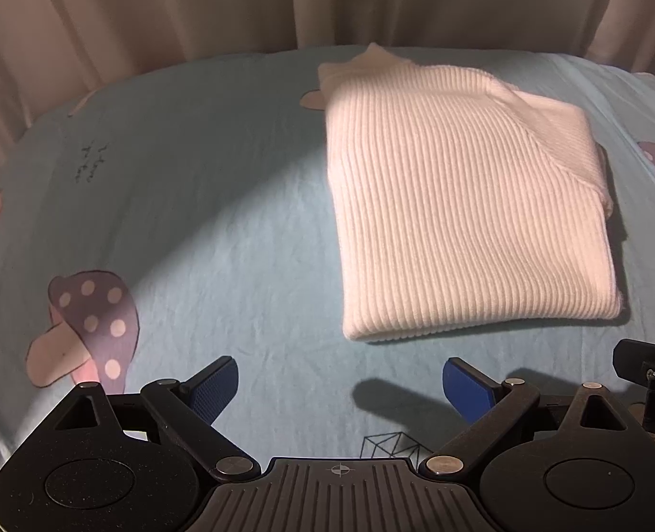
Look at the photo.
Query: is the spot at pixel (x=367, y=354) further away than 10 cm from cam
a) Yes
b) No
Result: a) Yes
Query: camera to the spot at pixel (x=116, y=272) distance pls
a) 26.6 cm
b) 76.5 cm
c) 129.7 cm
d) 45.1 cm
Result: a) 26.6 cm
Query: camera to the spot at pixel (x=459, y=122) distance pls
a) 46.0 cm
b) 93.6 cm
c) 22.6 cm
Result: c) 22.6 cm
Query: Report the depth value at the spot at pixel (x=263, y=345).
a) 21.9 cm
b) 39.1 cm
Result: a) 21.9 cm
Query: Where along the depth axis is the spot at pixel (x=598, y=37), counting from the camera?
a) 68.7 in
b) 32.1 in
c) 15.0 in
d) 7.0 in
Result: c) 15.0 in
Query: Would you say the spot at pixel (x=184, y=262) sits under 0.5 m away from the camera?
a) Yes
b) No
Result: a) Yes
